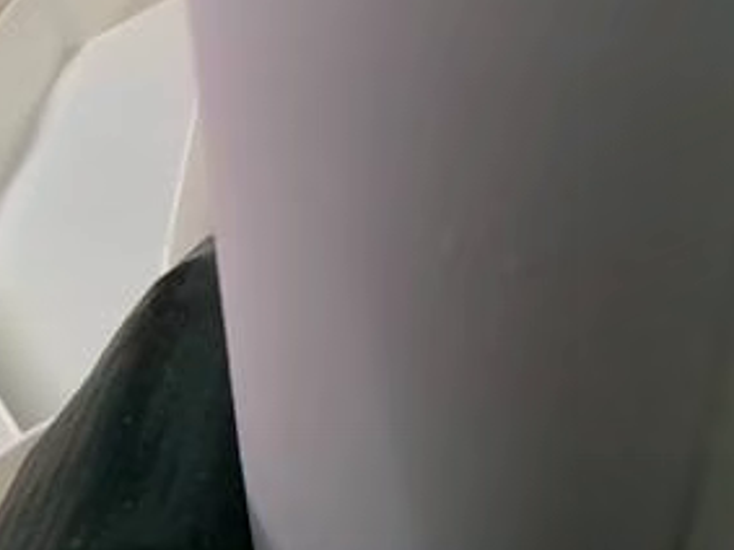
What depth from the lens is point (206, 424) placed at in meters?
0.065

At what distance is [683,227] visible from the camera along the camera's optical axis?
0.165 feet

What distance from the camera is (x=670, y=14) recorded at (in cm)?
4.4

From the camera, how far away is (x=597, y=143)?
0.048m

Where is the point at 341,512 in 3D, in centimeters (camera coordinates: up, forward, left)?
(-1.2, 5.6, 0.1)

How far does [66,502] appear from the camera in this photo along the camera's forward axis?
61 millimetres

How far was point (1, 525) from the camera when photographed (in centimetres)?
6.4

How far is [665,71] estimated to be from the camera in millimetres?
46

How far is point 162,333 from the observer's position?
0.071m

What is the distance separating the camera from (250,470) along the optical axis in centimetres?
6.2
